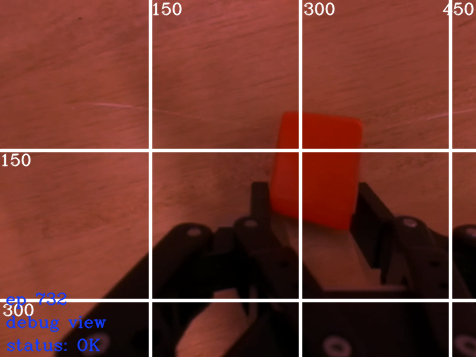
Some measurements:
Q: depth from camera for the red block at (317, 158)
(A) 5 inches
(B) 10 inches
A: (A) 5 inches
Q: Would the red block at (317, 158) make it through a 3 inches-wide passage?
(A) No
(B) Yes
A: (B) Yes
